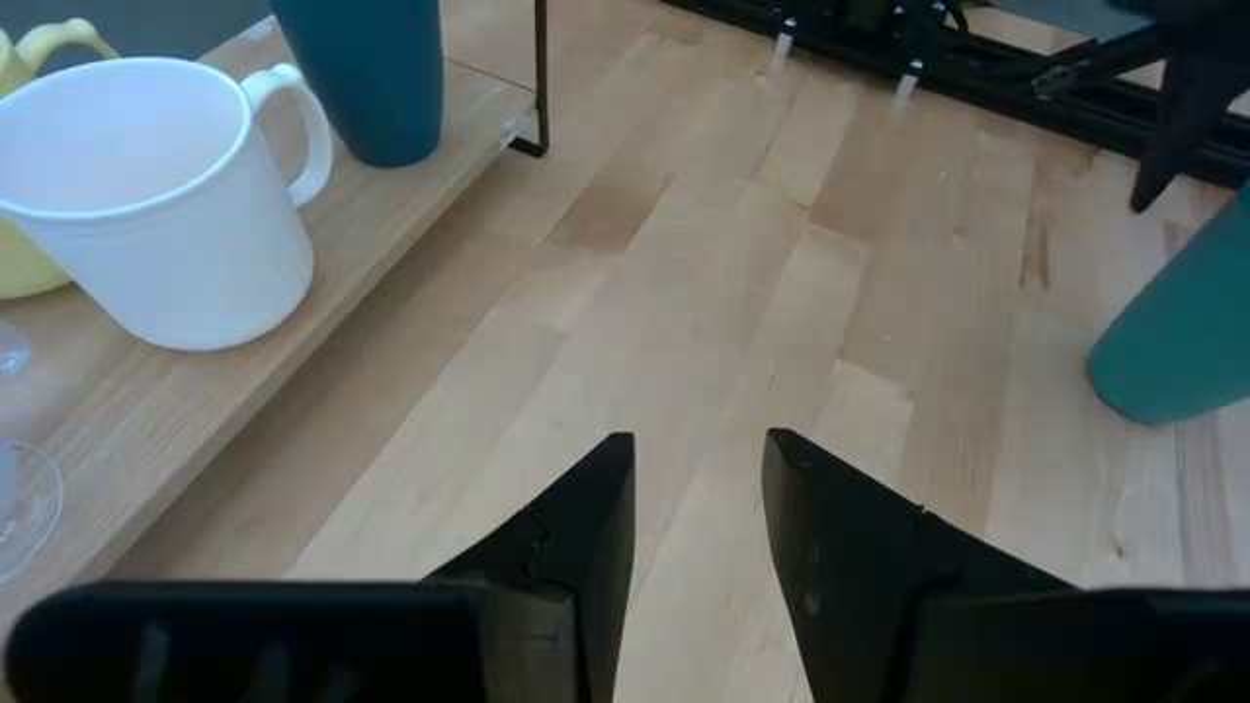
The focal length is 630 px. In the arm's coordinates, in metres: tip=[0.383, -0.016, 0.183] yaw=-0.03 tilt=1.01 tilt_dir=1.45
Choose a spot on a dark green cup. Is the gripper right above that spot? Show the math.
Dark green cup: pixel (1182, 334)
Going straight down, the gripper lands at: (594, 683)
Offset right in the picture ≈ 0.281 m
Offset up in the picture ≈ 0.147 m
Picture right, in the arm's axes = (cos(yaw), sin(yaw)) = (cos(-0.03), sin(-0.03)) = (1.000, -0.030)
Picture up, in the arm's axes = (-sin(yaw), cos(yaw)) = (0.030, 1.000)
Move = offset right × picture right + offset up × picture up = 0.281 × (1.000, -0.030) + 0.147 × (0.030, 1.000) = (0.285, 0.139) m
Target = tip + move = (0.383, -0.016) + (0.285, 0.139) = (0.668, 0.123) m
Distance to move = √(0.285² + 0.139²) = 0.317 m
Lined up (within 0.02 m)? 0.317 ≥ 0.02, so no
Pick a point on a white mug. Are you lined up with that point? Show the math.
White mug: pixel (168, 206)
Going straight down, the gripper lands at: (594, 683)
Offset right in the picture ≈ -0.159 m
Offset up in the picture ≈ 0.116 m
Picture right, in the arm's axes = (cos(yaw), sin(yaw)) = (cos(-0.03), sin(-0.03)) = (1.000, -0.030)
Picture up, in the arm's axes = (-sin(yaw), cos(yaw)) = (0.030, 1.000)
Move = offset right × picture right + offset up × picture up = -0.159 × (1.000, -0.030) + 0.116 × (0.030, 1.000) = (-0.156, 0.121) m
Target = tip + move = (0.383, -0.016) + (-0.156, 0.121) = (0.227, 0.105) m
Distance to move = √((-0.156)² + 0.121²) = 0.197 m
Lined up (within 0.02 m)? 0.197 ≥ 0.02, so no
